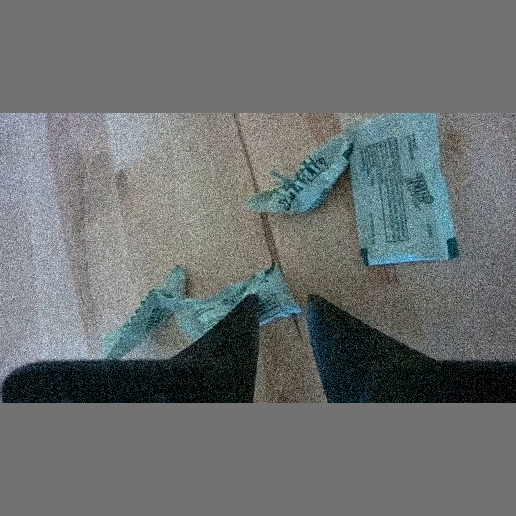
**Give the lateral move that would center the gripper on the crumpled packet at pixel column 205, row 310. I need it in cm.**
3.5 left

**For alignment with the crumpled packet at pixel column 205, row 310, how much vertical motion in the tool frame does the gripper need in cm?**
0.7 down

